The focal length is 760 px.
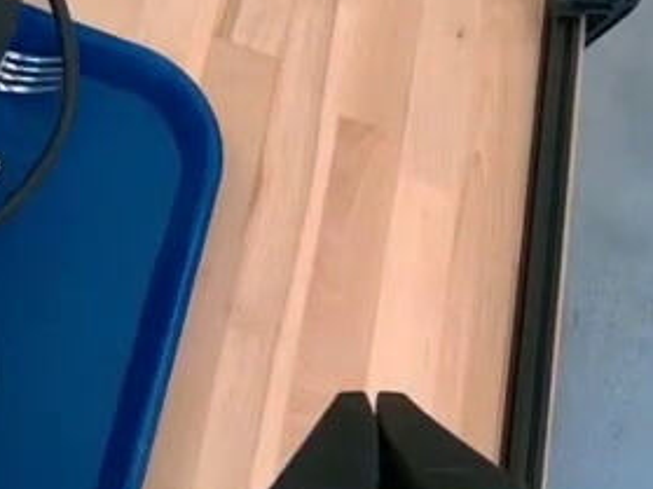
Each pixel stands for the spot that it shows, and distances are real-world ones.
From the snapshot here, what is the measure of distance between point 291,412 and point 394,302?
100 millimetres

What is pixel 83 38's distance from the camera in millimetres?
440

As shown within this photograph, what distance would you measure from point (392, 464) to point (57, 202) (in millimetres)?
383

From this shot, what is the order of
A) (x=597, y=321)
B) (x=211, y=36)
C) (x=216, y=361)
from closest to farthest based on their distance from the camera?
(x=216, y=361) → (x=211, y=36) → (x=597, y=321)

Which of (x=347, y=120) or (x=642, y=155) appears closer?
(x=347, y=120)

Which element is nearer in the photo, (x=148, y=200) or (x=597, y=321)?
(x=148, y=200)

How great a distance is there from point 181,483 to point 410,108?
0.29 m

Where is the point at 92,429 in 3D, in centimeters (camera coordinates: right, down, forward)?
(-12.7, 10.0, 39.8)

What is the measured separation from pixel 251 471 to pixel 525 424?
180mm

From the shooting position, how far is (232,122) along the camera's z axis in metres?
0.48

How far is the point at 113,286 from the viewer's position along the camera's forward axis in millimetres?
425

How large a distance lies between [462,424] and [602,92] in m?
1.34

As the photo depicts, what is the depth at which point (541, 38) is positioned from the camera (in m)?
0.60

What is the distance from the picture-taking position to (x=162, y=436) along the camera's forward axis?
0.41m

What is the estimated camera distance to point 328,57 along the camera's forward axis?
0.53m

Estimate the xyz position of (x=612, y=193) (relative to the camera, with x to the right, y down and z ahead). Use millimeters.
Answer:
(575, -100, 1590)

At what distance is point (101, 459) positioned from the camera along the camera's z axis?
0.40m

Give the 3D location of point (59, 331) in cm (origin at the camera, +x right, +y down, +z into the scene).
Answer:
(-14.6, 4.7, 40.7)

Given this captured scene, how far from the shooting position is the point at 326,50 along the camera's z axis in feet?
1.72

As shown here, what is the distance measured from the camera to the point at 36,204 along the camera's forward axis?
1.383 ft

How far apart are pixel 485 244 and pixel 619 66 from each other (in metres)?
1.33

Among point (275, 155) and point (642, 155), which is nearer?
point (275, 155)

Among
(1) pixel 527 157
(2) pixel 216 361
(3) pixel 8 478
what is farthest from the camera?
(1) pixel 527 157
